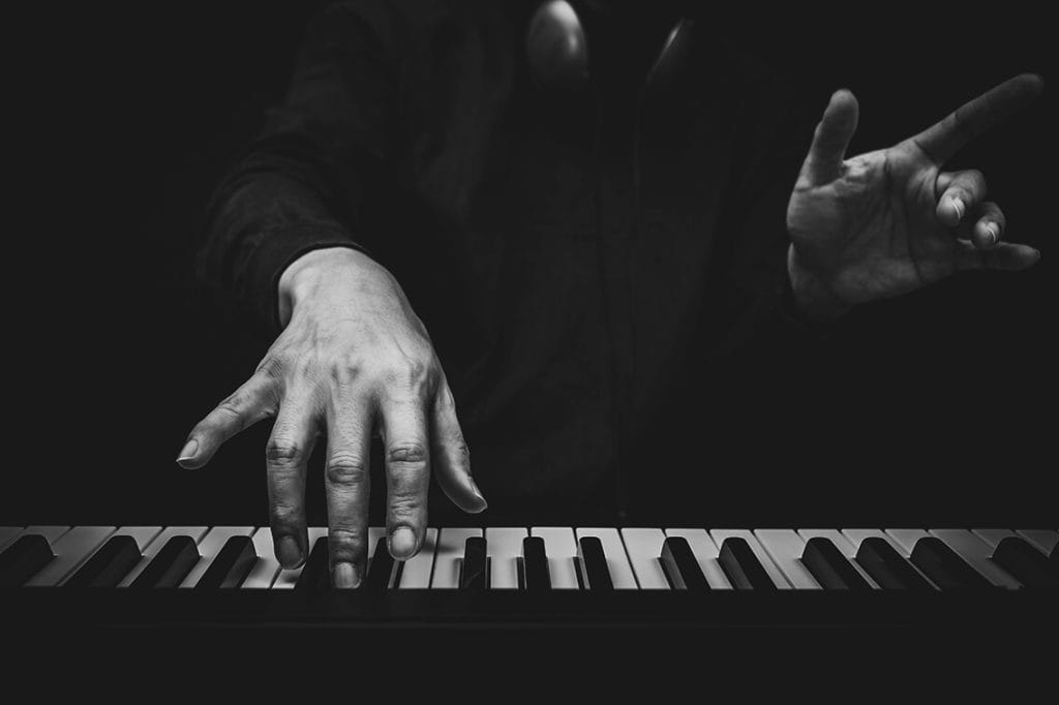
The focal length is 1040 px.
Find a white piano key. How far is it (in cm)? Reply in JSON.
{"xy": [70, 554], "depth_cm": 50.5}
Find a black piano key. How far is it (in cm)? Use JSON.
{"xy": [945, 565], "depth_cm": 49.9}
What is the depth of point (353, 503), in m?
0.459
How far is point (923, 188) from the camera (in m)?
0.676
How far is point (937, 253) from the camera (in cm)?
70.6
